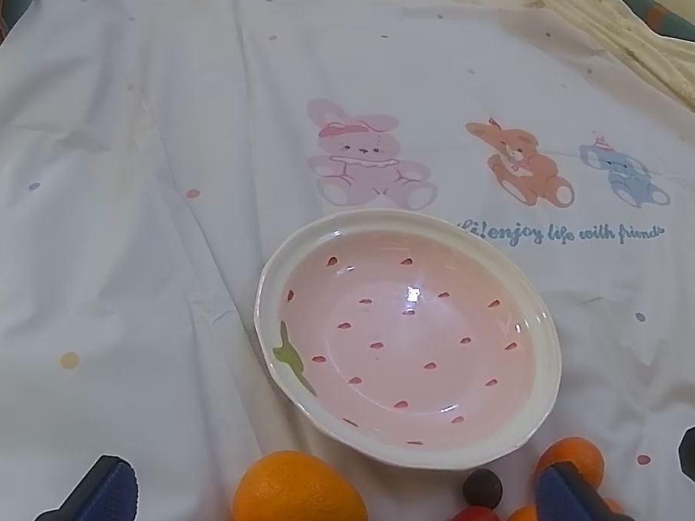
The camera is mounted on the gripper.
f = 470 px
Question: If the camera were level and pointing due north, would the white cloth at (151, 91) be toward the west or east?
Answer: West

Question: If this photo were rotated 180 degrees, would the white cloth at (151, 91) end up right of centre?
Answer: Yes

